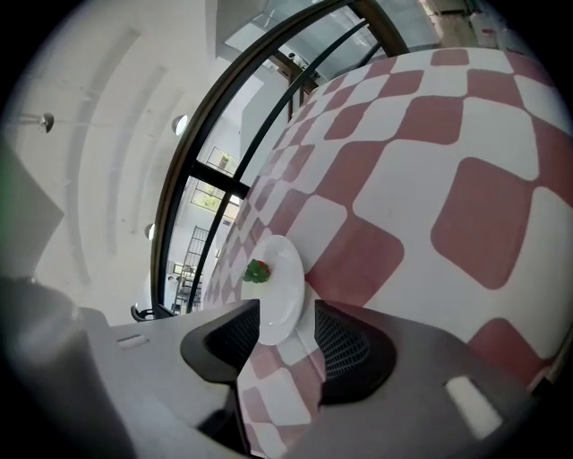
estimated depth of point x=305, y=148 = 23.8 centimetres.
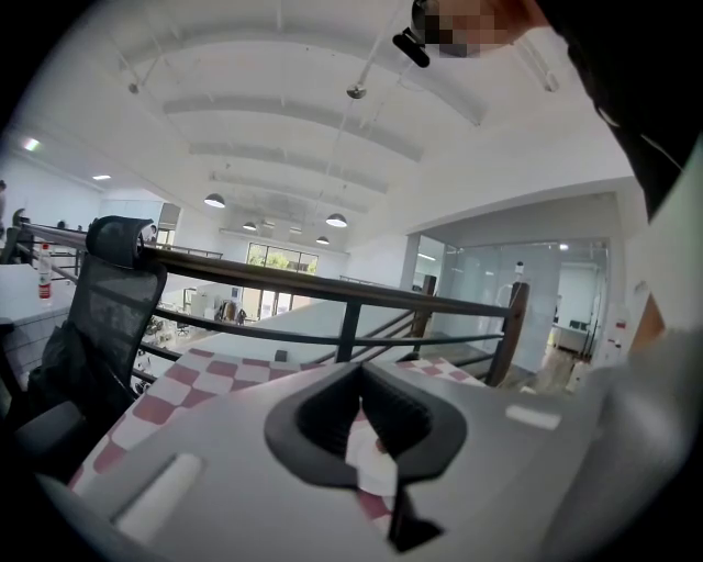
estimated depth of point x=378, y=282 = 441.8 centimetres.
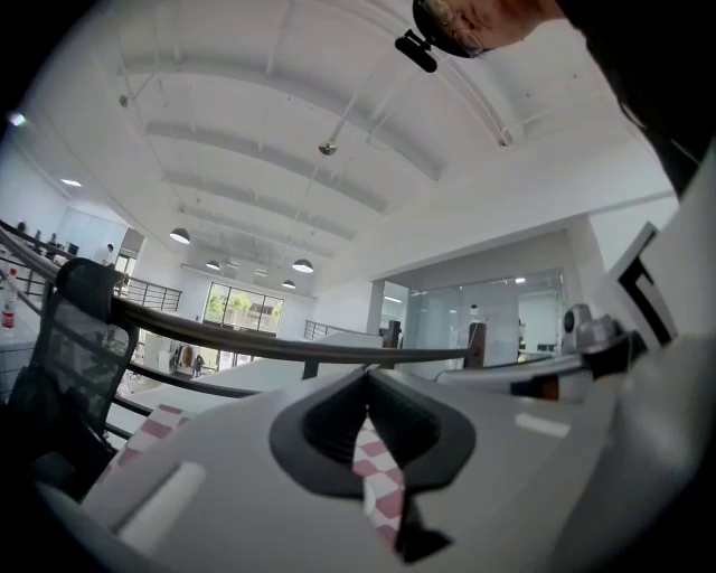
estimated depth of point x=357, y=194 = 321.0 centimetres.
